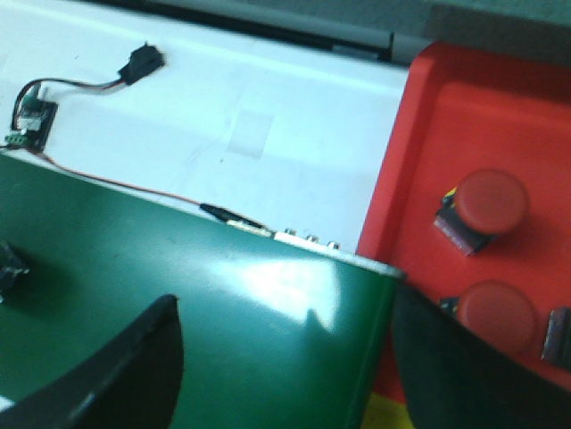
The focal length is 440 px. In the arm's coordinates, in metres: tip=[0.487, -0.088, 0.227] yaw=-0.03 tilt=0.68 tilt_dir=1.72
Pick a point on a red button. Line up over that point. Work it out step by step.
Red button: at (494, 310)
Spot straight below the gripper: (327, 334)
Gap right in the image ≈ 0.087 m
Gap up in the image ≈ 0.011 m
Image right, in the arm's axes = (cos(yaw), sin(yaw)) = (cos(-0.03), sin(-0.03)) = (1.000, -0.030)
Image up, in the arm's axes = (-sin(yaw), cos(yaw)) = (0.030, 1.000)
Move = gap right * image right + gap up * image up = 0.087 * (1.000, -0.030) + 0.011 * (0.030, 1.000) = (0.087, 0.008) m
Goal = tip + move = (0.487, -0.088) + (0.087, 0.008) = (0.574, -0.080) m
Distance to move = sqrt(0.087^2 + 0.008^2) = 0.087 m
Lined up before moving (within 0.02 m)? 0.087 >= 0.02, so no
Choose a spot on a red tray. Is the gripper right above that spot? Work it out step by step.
Red tray: at (476, 111)
Spot straight below the gripper: (327, 334)
Gap right in the image ≈ 0.116 m
Gap up in the image ≈ 0.162 m
Image right, in the arm's axes = (cos(yaw), sin(yaw)) = (cos(-0.03), sin(-0.03)) = (1.000, -0.030)
Image up, in the arm's axes = (-sin(yaw), cos(yaw)) = (0.030, 1.000)
Move = gap right * image right + gap up * image up = 0.116 * (1.000, -0.030) + 0.162 * (0.030, 1.000) = (0.121, 0.159) m
Goal = tip + move = (0.487, -0.088) + (0.121, 0.159) = (0.608, 0.071) m
Distance to move = sqrt(0.121^2 + 0.159^2) = 0.200 m
Lined up (within 0.02 m)? 0.200 >= 0.02, so no
